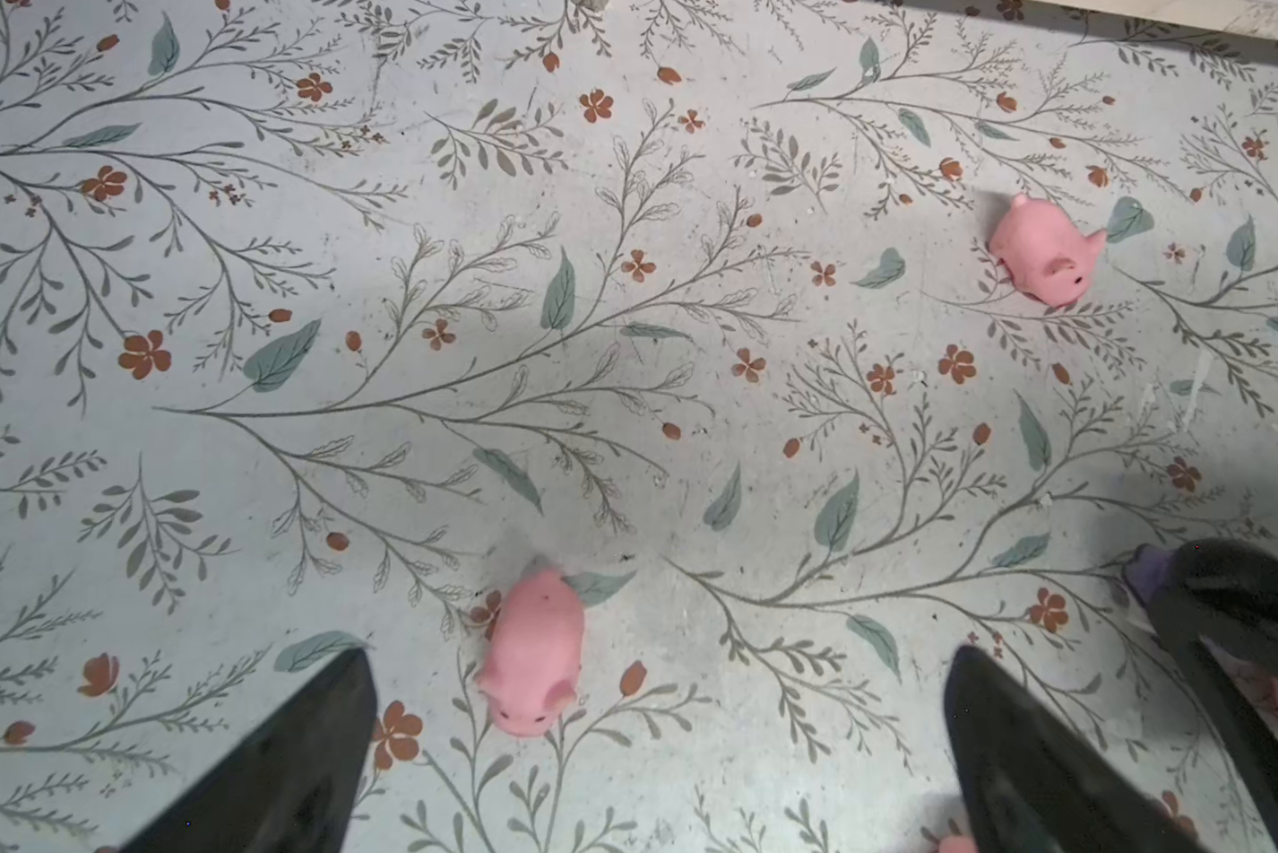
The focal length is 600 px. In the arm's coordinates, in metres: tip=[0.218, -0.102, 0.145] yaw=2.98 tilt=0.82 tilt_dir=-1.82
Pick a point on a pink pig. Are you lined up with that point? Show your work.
Pink pig: at (529, 676)
Where the gripper would land if lowered straight down: (619, 624)
Gap right in the image ~ -0.029 m
Gap up in the image ~ -0.012 m
Image right, in the arm's axes = (cos(yaw), sin(yaw)) = (cos(2.98), sin(2.98)) = (-0.987, 0.161)
Image up, in the arm's axes = (-sin(yaw), cos(yaw)) = (-0.161, -0.987)
Move = gap right * image right + gap up * image up = -0.029 * (-0.987, 0.161) + (-0.012) * (-0.161, -0.987) = (0.031, 0.007) m
Goal = tip + move = (0.218, -0.102) + (0.031, 0.007) = (0.249, -0.095) m
Length of the move = sqrt(0.031**2 + 0.007**2) = 0.032 m
Lined up (within 0.02 m)? 0.032 >= 0.02, so no
